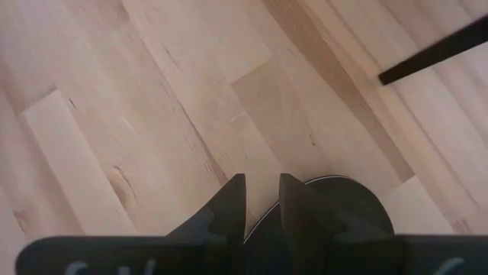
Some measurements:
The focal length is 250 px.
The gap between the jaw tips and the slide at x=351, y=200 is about 11.1 centimeters.
